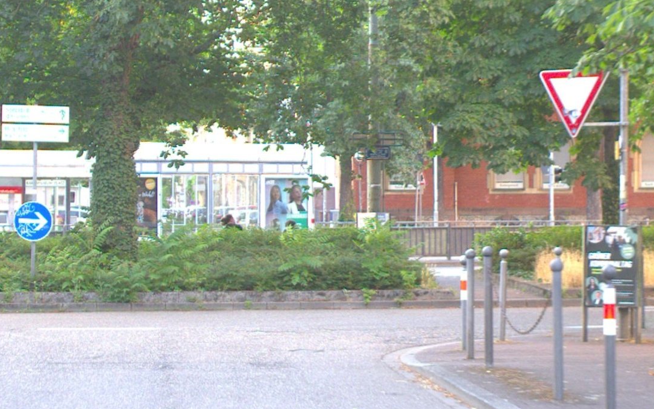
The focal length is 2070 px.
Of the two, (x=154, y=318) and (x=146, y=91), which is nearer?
(x=154, y=318)

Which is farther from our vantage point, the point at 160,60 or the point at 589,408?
the point at 160,60

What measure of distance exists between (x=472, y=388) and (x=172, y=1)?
2090 centimetres

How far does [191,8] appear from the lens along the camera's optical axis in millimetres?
31830

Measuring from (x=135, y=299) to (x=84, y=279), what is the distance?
985 mm

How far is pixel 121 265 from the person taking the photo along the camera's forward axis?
3220 cm

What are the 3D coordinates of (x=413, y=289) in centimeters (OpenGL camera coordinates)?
(131, -128, -3149)

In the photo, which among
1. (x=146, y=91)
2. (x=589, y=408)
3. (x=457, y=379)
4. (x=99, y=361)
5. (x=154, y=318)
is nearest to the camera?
(x=589, y=408)

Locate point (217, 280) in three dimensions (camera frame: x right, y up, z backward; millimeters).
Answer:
(-1672, -1154, -31387)

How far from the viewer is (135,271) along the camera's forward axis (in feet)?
102

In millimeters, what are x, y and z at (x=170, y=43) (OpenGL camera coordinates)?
(-2706, 2768, -35895)

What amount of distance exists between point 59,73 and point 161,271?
4.51 meters

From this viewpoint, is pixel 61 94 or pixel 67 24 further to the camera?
pixel 61 94

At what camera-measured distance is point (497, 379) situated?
16.6 metres

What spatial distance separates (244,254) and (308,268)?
104cm

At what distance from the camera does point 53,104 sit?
31387 mm

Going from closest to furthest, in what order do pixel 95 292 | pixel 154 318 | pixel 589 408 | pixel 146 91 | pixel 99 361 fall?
pixel 589 408
pixel 99 361
pixel 154 318
pixel 95 292
pixel 146 91

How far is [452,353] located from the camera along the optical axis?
803 inches

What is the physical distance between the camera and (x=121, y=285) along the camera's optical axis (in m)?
31.0

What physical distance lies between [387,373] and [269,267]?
44.9 feet

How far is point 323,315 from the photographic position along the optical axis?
26603 millimetres

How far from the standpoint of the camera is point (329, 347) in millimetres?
21062

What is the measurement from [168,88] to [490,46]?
5451mm
